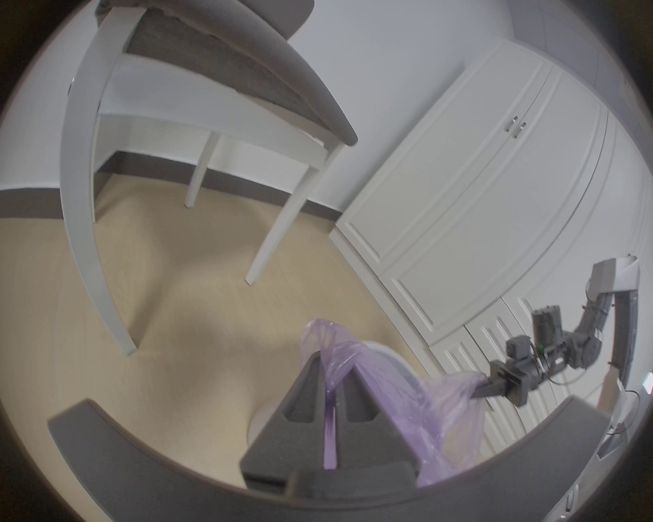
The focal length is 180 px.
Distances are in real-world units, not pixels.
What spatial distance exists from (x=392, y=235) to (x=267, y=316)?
2.097 feet

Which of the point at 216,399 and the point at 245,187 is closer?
the point at 216,399

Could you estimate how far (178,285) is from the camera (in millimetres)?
328

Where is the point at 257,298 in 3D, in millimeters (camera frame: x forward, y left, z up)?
(453, 184, -98)

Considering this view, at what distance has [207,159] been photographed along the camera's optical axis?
43.0 cm

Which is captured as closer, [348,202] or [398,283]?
[398,283]

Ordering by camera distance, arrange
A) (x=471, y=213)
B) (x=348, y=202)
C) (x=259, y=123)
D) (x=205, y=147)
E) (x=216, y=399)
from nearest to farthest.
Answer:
1. (x=259, y=123)
2. (x=216, y=399)
3. (x=205, y=147)
4. (x=471, y=213)
5. (x=348, y=202)

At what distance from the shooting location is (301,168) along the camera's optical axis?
0.831 m

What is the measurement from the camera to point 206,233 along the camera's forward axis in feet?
1.595

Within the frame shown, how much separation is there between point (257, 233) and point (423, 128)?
0.916 metres

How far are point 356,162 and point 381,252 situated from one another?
1.916 feet

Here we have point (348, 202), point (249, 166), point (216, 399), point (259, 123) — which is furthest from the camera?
point (348, 202)

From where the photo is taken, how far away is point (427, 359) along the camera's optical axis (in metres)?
0.669

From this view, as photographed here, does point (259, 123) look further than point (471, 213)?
No

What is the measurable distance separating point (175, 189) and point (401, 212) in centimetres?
94.8

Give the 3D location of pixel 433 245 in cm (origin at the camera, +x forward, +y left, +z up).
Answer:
(66.7, -45.2, 7.0)

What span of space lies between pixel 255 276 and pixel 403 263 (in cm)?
61.6

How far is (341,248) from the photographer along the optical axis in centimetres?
98.8

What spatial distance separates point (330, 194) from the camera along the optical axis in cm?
107.9

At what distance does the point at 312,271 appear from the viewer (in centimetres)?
69.9

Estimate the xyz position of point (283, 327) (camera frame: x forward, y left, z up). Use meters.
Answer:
(0.440, 0.110, -0.170)

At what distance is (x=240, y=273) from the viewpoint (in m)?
0.475

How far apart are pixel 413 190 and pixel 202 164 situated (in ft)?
2.718
